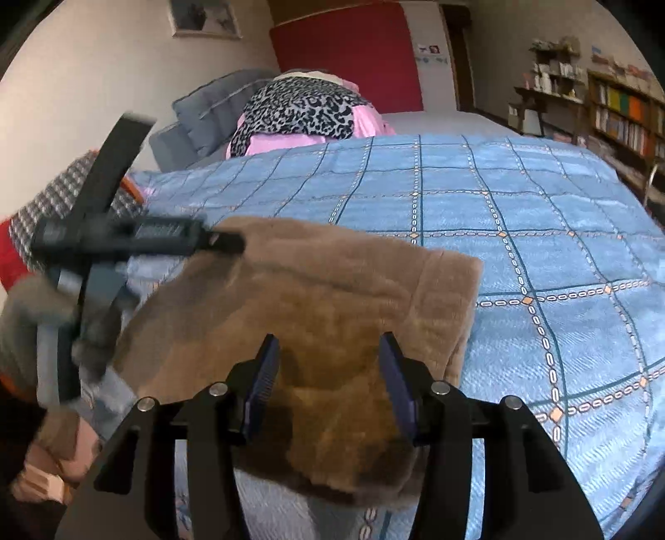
Ranking the point at (488, 327) and the point at (352, 106) by distance from the camera, which comes out farther? the point at (352, 106)
Depth check: is the point at (257, 167) in front of the point at (482, 409) from the camera's point of view? Write 1 for yes and 0 for no. 0
Which is farther out, the point at (219, 94) or the point at (407, 108)? the point at (407, 108)
